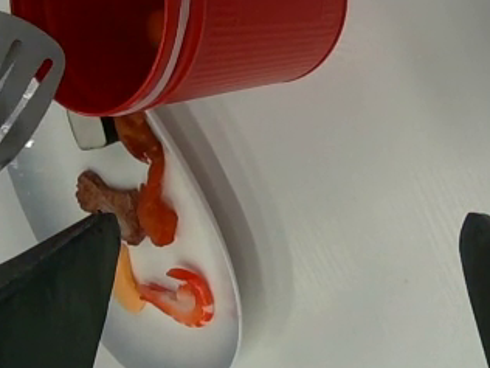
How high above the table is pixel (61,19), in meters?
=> 0.125
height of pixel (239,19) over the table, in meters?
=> 0.105
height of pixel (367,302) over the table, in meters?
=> 0.000
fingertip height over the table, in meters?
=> 0.208
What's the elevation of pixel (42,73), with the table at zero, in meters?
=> 0.147
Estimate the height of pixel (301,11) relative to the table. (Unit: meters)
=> 0.052
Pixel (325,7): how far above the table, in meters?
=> 0.026
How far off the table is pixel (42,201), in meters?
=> 0.020
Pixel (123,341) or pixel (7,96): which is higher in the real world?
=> pixel (7,96)
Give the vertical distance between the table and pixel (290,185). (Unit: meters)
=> 0.000
